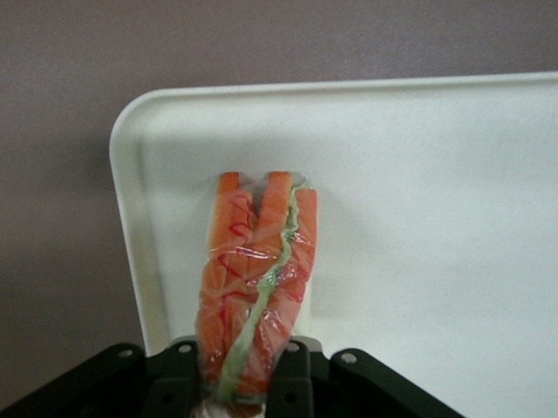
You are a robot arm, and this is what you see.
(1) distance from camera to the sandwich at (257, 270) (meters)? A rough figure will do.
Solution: Approximately 0.13m.
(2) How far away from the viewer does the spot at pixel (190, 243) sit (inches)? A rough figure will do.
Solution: Somewhere near 8in.
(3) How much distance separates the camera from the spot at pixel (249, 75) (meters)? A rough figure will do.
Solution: I'd estimate 0.17m.
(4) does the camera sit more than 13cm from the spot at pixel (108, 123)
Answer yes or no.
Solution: Yes
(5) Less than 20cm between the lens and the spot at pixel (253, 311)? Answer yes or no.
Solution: Yes
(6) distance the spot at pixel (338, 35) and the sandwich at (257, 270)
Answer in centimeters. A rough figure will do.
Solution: My estimate is 12cm.
